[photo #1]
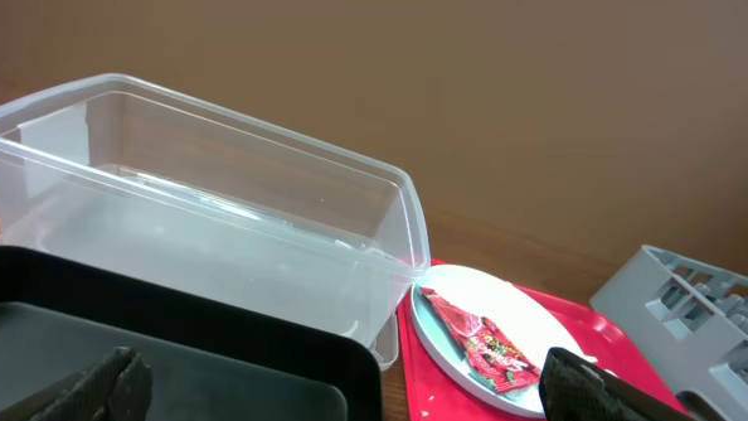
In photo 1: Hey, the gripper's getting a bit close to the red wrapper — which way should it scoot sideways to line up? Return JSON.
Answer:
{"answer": "right"}
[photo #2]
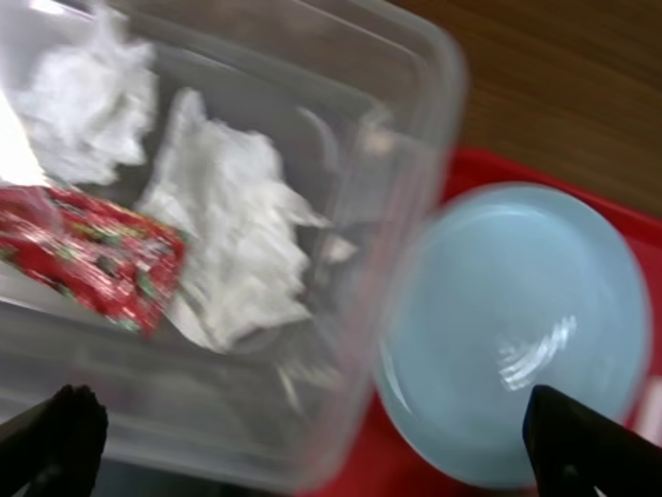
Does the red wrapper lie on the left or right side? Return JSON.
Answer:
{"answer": "left"}
